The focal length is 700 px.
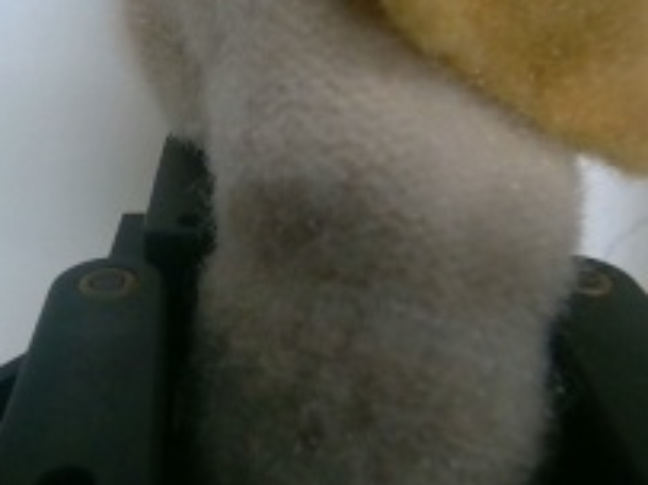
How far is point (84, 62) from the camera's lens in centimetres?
13.1

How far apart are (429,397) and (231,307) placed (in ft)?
0.070

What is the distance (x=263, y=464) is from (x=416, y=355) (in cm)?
1.9

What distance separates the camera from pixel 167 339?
2.79 inches

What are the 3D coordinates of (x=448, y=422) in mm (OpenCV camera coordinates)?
(11, 16, 64)

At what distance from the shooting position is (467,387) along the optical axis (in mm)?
64

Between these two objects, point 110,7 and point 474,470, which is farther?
point 110,7

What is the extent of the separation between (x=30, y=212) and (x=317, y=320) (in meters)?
0.086

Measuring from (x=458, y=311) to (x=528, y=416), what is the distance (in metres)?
0.013

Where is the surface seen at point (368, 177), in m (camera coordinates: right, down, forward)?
(0.004, -0.006, 0.060)

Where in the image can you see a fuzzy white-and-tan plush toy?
(378, 288)

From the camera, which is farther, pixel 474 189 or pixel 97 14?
pixel 97 14

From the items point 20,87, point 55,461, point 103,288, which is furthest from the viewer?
point 20,87

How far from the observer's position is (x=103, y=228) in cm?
13.5

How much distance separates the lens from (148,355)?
0.066 m

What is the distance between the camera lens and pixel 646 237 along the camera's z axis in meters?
0.181

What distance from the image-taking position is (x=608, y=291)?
8.3 cm

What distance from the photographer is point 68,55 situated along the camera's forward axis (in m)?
0.130
